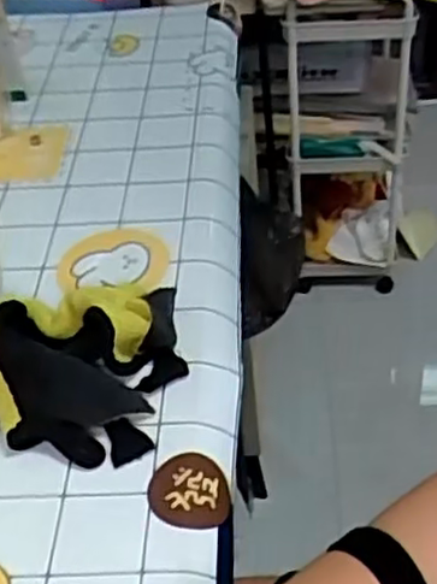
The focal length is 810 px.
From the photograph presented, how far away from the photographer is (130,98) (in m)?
0.779

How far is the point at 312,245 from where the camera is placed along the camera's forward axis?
165.5 cm

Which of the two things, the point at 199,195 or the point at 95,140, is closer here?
the point at 199,195

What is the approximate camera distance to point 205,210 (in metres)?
0.645

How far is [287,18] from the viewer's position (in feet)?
4.529

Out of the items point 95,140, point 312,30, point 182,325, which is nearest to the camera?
point 182,325

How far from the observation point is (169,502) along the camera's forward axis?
0.442m

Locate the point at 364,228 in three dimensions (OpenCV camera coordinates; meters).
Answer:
(0.293, -0.127, 1.641)

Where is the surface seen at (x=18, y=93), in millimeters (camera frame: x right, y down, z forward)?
(-179, -177, 771)

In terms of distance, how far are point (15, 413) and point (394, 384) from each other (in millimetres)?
1417

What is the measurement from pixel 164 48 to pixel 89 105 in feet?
0.417

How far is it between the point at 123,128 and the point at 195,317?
25.7 centimetres

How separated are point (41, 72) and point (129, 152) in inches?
7.16

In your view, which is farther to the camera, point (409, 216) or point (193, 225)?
point (409, 216)

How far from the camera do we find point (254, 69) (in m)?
1.558

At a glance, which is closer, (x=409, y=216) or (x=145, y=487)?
(x=145, y=487)

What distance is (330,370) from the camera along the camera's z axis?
1.743 meters

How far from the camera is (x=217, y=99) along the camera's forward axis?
2.521 ft

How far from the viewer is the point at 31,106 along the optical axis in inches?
30.87

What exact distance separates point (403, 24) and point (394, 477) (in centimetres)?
94.4

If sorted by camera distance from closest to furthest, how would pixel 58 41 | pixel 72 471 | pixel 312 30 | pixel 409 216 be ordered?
pixel 72 471 → pixel 58 41 → pixel 312 30 → pixel 409 216

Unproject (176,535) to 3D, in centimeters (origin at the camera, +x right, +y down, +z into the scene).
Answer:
(-2.3, 13.0, 42.7)

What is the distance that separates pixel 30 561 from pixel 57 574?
0.65 inches
